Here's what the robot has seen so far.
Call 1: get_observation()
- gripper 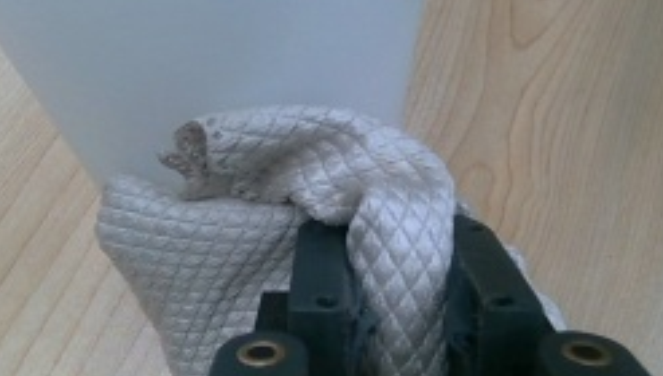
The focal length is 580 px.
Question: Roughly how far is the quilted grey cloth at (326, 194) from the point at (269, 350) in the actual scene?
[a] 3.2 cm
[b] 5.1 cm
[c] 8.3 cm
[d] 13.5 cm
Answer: [a]

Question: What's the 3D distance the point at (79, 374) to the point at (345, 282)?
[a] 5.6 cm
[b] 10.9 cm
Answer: [b]

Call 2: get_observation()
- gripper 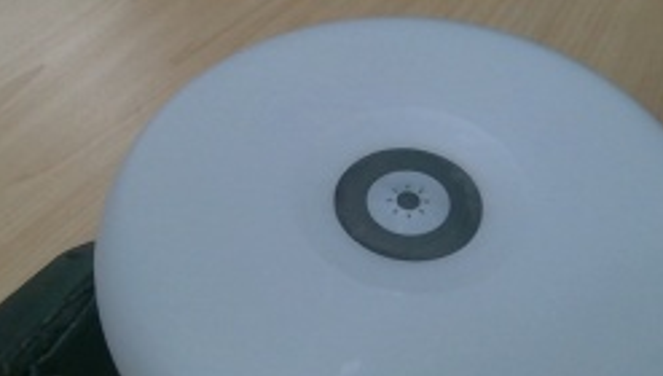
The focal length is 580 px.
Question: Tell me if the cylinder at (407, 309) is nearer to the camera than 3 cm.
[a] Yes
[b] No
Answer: [b]

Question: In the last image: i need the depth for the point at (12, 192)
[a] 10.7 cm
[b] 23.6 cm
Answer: [b]

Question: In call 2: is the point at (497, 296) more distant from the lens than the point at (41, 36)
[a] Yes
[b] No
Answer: [b]

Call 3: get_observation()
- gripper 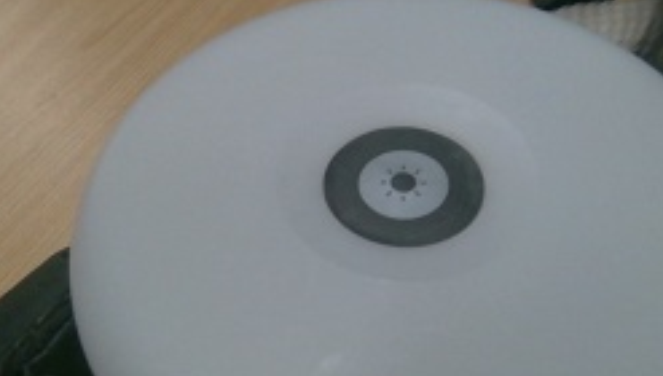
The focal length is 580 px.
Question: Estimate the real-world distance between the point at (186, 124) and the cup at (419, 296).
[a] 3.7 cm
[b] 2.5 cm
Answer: [a]

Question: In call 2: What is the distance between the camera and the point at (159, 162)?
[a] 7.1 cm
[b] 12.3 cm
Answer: [a]

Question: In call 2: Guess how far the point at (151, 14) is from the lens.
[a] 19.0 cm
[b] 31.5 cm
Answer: [b]

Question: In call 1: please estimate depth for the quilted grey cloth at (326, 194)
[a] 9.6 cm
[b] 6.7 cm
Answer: [a]

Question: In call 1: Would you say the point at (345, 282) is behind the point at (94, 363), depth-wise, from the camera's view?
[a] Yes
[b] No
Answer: [b]

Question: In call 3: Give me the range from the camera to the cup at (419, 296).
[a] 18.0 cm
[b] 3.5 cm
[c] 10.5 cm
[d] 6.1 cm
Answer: [d]

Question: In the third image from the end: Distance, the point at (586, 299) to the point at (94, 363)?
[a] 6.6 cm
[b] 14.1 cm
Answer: [b]

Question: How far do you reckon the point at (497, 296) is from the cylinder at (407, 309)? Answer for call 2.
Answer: 1.0 cm

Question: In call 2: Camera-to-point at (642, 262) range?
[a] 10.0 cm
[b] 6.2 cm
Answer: [b]

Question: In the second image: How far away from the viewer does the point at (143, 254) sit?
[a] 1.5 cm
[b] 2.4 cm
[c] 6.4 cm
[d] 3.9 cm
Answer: [c]

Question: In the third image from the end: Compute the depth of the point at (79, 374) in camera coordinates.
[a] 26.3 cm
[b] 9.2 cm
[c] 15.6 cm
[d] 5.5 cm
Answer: [c]

